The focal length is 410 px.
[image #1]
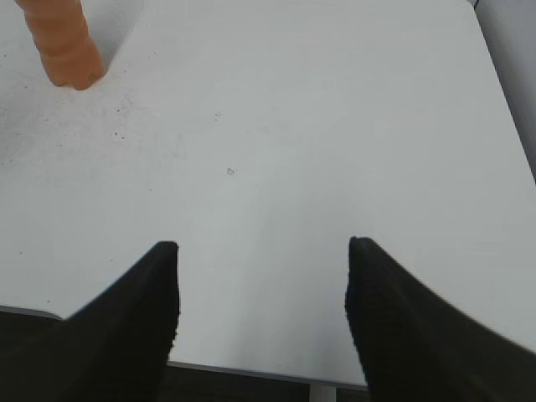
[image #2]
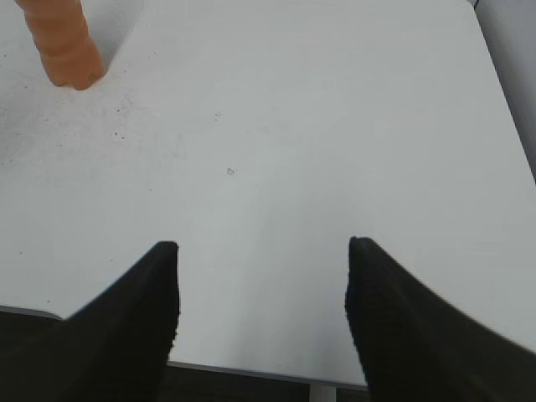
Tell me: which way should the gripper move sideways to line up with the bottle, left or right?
left

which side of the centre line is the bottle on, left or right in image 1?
left

